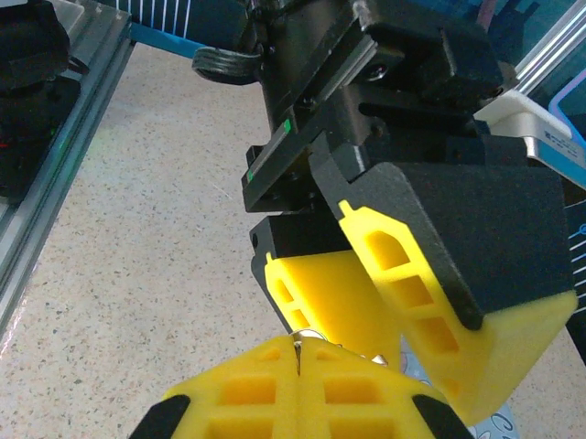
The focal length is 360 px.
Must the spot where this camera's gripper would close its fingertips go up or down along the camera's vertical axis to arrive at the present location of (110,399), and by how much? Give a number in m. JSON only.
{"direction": "down", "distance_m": 0.109}

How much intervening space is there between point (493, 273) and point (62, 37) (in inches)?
15.78

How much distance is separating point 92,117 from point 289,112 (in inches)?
17.34

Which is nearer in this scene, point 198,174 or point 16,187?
point 16,187

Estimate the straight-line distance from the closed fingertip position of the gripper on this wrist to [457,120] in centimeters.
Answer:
7.7

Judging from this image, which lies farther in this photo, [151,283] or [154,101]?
[154,101]

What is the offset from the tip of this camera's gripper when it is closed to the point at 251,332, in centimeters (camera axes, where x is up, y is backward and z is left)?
(-7.6, -27.0, 4.5)

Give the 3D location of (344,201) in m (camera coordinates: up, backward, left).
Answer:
(0.005, -0.085, -0.012)

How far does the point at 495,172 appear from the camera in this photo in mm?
85

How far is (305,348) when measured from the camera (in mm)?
82

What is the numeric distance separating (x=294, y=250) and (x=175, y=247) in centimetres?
28.7

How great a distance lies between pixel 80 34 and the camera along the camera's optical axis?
1.722 feet

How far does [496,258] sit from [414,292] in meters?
0.019

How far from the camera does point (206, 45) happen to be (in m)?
0.651

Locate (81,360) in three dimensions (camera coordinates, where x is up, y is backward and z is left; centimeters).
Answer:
(-11.5, -29.6, 17.7)

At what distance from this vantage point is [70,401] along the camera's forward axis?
27.8 cm

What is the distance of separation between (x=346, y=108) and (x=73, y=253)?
351 mm

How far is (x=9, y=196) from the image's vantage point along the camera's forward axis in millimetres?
343

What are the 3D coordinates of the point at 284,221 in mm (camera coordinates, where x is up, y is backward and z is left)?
(1, -133, 4)

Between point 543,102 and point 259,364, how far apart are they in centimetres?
82.0

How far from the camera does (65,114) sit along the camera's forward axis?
16.77 inches

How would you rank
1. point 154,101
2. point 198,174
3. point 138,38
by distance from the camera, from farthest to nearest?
point 138,38, point 154,101, point 198,174

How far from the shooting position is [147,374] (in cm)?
30.8

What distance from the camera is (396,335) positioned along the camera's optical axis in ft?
0.446

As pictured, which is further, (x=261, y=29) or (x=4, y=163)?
(x=4, y=163)

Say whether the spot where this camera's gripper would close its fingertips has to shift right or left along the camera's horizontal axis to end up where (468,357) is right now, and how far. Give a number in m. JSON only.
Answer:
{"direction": "right", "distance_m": 0.035}

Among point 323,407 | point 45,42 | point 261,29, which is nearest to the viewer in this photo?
point 323,407
